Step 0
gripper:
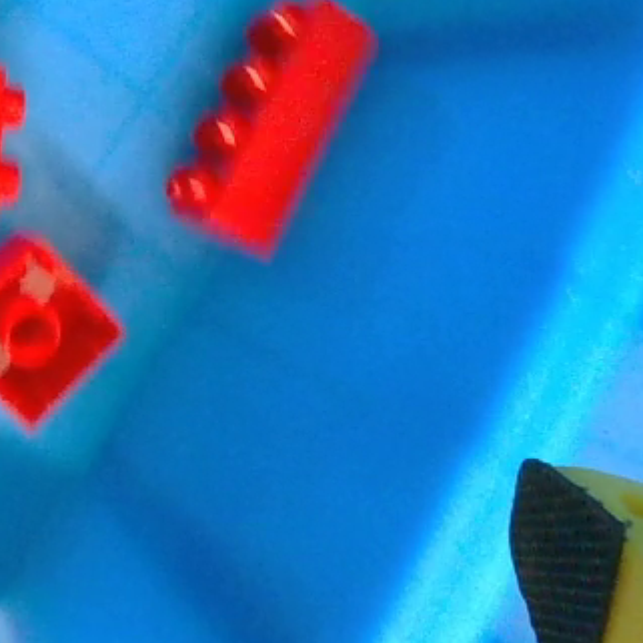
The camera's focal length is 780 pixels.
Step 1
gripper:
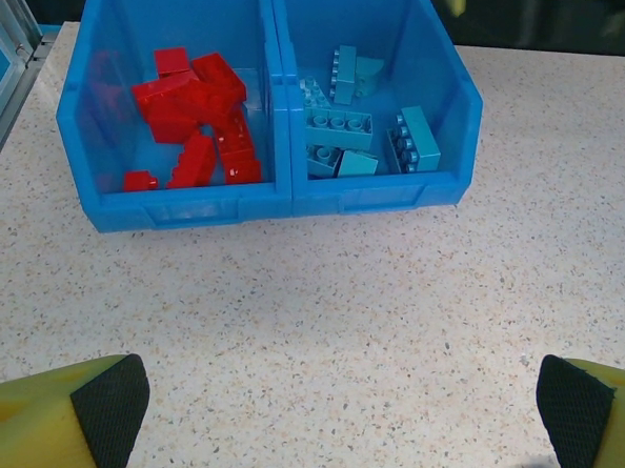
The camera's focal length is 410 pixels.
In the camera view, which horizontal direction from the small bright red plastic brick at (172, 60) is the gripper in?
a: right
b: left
a
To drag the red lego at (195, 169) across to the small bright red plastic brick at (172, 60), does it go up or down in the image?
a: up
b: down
a
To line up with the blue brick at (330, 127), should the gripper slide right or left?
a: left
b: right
a
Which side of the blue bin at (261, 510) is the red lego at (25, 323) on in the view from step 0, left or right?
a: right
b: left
b
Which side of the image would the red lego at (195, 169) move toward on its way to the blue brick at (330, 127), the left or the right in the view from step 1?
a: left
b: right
b
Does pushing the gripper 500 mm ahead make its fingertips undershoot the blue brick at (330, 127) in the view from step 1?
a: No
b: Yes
a
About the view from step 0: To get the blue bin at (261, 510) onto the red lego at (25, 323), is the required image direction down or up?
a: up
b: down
a
